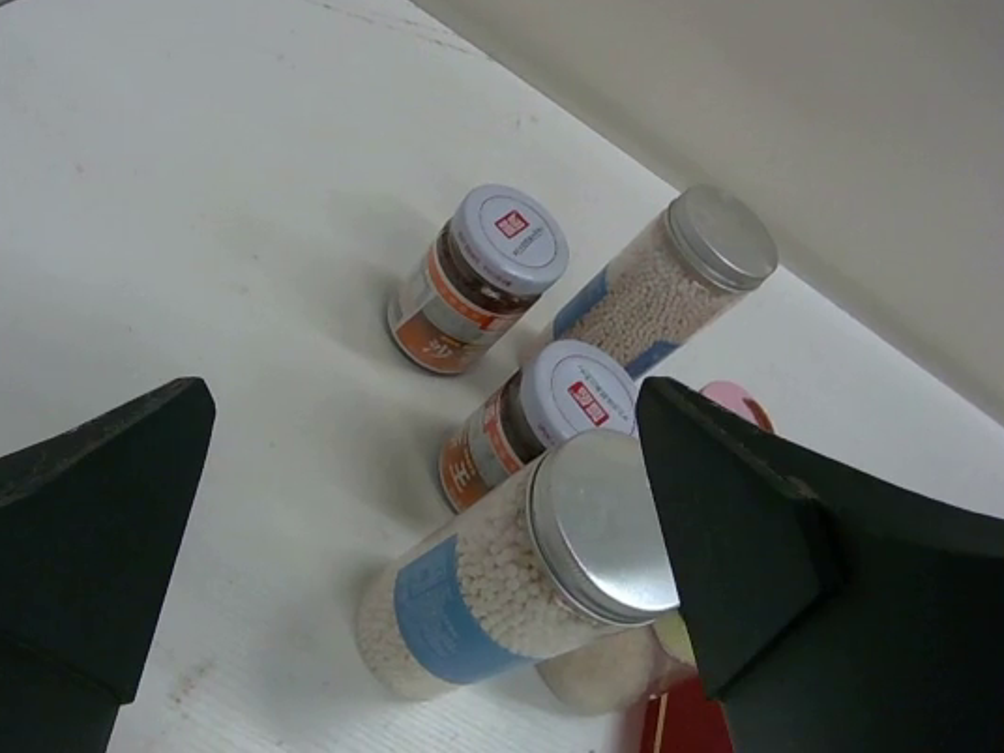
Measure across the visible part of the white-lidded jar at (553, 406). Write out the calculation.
Real span ≈ 10.1 cm
Endpoints: (439, 457), (626, 374)
Span in pixels = √((626 − 439)² + (457 − 374)²) = 205 px
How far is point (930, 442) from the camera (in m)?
0.622
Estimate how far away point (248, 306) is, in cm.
37.6
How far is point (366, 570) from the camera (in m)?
0.328
